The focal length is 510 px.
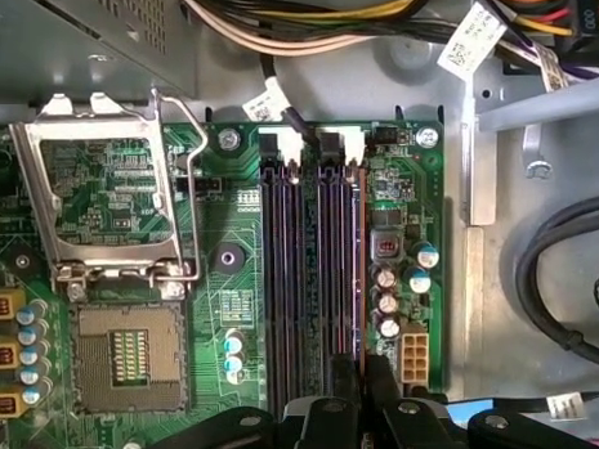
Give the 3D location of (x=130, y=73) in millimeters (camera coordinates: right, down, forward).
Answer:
(-44, -39, 133)

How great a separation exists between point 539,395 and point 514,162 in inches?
3.82

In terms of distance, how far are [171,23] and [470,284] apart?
0.15 m

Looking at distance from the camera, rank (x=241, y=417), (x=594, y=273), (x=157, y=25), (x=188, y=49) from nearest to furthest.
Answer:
1. (x=241, y=417)
2. (x=157, y=25)
3. (x=188, y=49)
4. (x=594, y=273)

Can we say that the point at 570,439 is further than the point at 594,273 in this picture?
No

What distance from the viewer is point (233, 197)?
0.610 ft

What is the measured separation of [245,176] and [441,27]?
0.09m

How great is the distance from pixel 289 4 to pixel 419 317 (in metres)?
0.12

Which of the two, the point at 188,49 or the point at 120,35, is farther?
the point at 188,49

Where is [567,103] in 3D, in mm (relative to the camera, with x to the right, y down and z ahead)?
(65, -30, 120)

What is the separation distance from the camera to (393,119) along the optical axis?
192 millimetres

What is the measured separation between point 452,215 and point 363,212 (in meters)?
0.04

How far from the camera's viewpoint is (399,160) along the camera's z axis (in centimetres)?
18.5

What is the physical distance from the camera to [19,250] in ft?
0.62

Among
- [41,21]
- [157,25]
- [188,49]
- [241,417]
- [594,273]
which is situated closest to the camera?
[41,21]

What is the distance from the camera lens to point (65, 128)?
0.526 ft

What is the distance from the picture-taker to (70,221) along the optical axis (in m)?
0.19

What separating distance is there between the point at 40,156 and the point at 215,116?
6.1 cm

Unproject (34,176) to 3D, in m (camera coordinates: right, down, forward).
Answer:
(-0.086, -0.016, 0.168)

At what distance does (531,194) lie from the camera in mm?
199

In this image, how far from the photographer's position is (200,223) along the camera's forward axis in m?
0.19

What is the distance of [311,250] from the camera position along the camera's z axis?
0.594 feet
